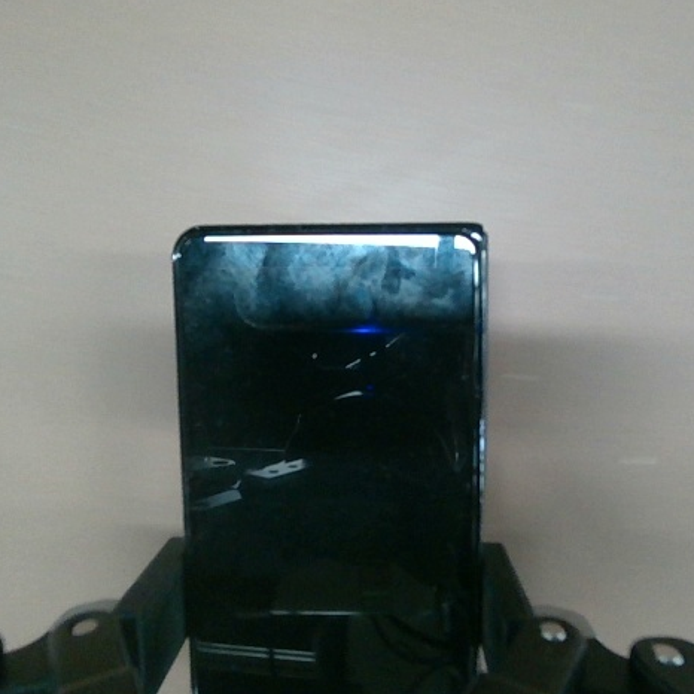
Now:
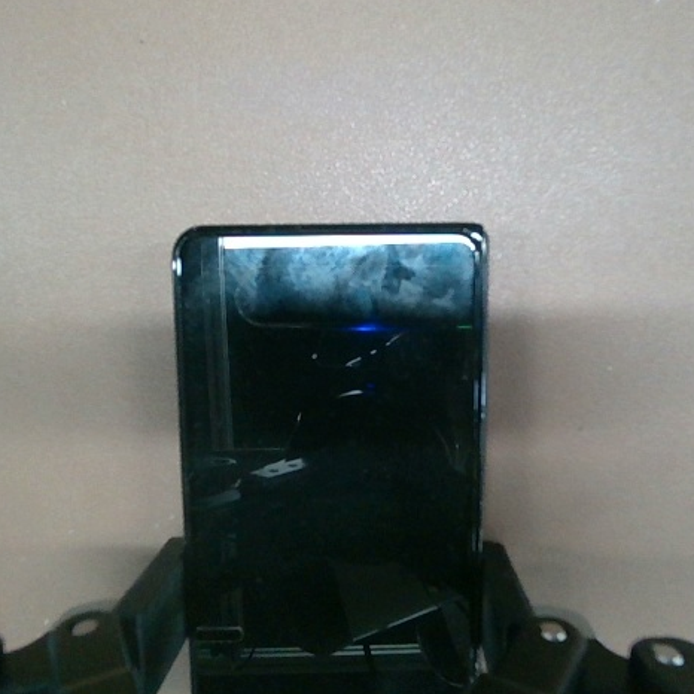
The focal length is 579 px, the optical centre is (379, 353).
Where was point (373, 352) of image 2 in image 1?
moved
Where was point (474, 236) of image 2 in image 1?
moved
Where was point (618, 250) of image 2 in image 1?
[12, 320]
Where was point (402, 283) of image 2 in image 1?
moved
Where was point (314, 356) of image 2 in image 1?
moved
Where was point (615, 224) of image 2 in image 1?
[9, 300]
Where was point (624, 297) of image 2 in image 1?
[17, 356]
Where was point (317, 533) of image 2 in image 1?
moved
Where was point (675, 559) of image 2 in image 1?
[62, 559]
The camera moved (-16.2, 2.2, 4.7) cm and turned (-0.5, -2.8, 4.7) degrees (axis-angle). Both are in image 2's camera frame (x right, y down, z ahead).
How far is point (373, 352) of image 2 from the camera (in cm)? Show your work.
Match in image 1: it moved, so can't triangulate
Depth ≈ 12.4 cm
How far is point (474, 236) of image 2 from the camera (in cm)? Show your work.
Match in image 1: it moved, so can't triangulate
Depth ≈ 12.1 cm
